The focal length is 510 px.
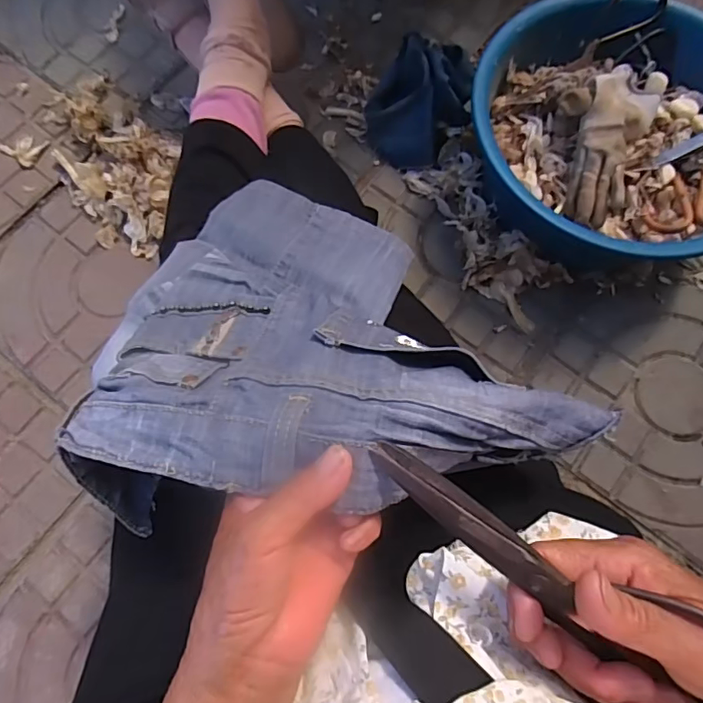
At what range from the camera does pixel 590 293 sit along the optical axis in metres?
0.623

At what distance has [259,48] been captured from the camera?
0.546m

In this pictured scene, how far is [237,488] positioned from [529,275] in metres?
0.484

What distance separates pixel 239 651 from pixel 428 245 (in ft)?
1.724

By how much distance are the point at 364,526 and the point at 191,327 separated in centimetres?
18.1

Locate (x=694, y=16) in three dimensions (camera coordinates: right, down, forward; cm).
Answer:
(39.3, -38.4, 58.0)

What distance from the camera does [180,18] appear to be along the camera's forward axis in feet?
1.898

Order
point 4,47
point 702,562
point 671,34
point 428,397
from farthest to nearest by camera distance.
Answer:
point 4,47 → point 671,34 → point 702,562 → point 428,397

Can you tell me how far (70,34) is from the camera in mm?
729

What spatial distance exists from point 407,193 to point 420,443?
0.494 metres

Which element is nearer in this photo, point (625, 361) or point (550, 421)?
point (550, 421)

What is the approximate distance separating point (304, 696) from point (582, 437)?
0.197m

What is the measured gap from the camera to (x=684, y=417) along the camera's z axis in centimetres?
58.3

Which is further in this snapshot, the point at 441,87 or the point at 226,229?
the point at 441,87

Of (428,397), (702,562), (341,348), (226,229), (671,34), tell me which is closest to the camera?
(428,397)

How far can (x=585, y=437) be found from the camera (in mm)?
276

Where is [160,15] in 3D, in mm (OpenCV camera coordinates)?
(-218, -384, 578)

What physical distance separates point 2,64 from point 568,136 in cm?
77.5

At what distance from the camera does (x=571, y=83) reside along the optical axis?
571 mm

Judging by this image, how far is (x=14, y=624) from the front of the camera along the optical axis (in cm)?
53.9

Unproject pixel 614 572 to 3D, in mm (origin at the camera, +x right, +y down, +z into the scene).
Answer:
(120, 101, 231)

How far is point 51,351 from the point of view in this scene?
2.031 feet
